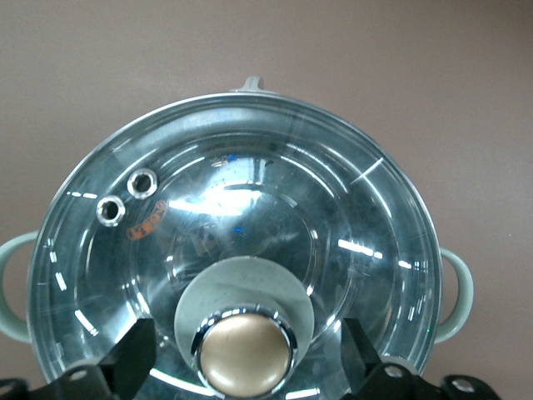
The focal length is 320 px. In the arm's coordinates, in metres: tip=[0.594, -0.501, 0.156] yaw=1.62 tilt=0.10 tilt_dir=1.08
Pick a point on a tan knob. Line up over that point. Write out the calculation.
Tan knob: pixel (245, 352)
Going straight down, the gripper lands at: (248, 325)
Gap right in the image ~ -0.003 m
Gap up in the image ~ 0.006 m, ignoring height (the point only appears below the landing spot because of the viewpoint)
Image right, in the arm's axes = (cos(yaw), sin(yaw)) = (cos(1.62), sin(1.62)) = (-0.049, 0.999)
Image up, in the arm's axes = (-sin(yaw), cos(yaw)) = (-0.999, -0.049)
Move = gap right * image right + gap up * image up = -0.003 * (-0.049, 0.999) + 0.006 * (-0.999, -0.049) = (-0.006, -0.003) m
New position = tip + move = (0.594, -0.501) + (-0.006, -0.003) = (0.588, -0.504) m
Length of the move = sqrt((-0.006)**2 + (-0.003)**2) = 0.007 m
Lined up before moving (within 0.02 m)? 0.007 < 0.02, so yes
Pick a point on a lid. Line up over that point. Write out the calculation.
Lid: pixel (260, 177)
Going straight down, the gripper lands at: (248, 325)
Gap right in the image ~ 0.010 m
Gap up in the image ~ 0.073 m
Image right, in the arm's axes = (cos(yaw), sin(yaw)) = (cos(1.62), sin(1.62)) = (-0.049, 0.999)
Image up, in the arm's axes = (-sin(yaw), cos(yaw)) = (-0.999, -0.049)
Move = gap right * image right + gap up * image up = 0.010 * (-0.049, 0.999) + 0.073 * (-0.999, -0.049) = (-0.073, 0.006) m
New position = tip + move = (0.594, -0.501) + (-0.073, 0.006) = (0.521, -0.495) m
Length of the move = sqrt((-0.073)**2 + 0.006**2) = 0.073 m
Lined up before moving (within 0.02 m)? 0.073 >= 0.02, so no
